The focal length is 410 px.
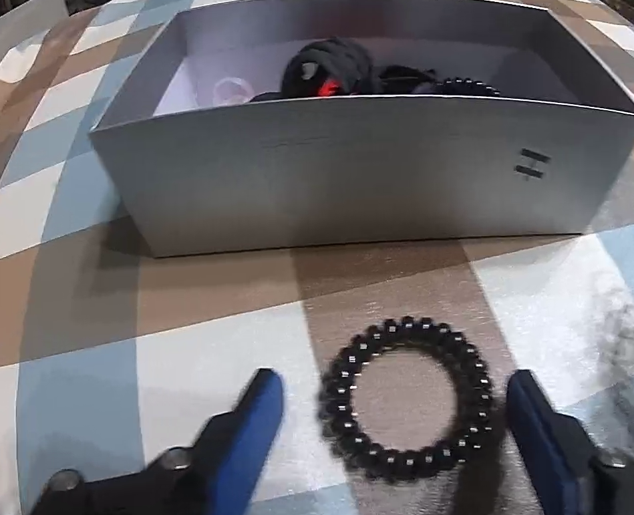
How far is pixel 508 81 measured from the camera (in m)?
0.186

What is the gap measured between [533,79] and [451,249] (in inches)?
4.16

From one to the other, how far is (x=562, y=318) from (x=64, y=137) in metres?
0.292

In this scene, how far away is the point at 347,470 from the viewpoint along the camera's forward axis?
0.357 feet

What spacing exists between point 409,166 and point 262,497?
0.109m

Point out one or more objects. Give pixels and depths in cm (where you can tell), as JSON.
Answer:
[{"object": "checked tablecloth", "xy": [78, 373], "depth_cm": 13.4}, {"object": "black spiral hair tie", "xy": [404, 409]}, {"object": "grey box", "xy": [365, 165], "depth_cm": 12.3}]

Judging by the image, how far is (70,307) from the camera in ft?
0.494

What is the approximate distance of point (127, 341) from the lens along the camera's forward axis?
0.458 feet

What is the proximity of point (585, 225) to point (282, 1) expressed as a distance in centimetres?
16.6

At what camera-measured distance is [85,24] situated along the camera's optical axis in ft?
1.180

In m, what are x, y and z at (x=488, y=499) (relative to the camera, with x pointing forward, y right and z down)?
(0.098, 0.047, 0.071)

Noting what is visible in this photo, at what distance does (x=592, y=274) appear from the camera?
13.7 cm

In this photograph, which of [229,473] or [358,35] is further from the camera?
[358,35]

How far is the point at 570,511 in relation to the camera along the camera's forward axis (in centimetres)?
5.5

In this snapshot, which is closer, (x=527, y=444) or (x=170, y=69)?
(x=527, y=444)

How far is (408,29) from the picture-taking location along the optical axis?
0.562ft

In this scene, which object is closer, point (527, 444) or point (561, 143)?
point (527, 444)

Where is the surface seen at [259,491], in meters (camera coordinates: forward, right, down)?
(0.107, -0.020, 0.068)
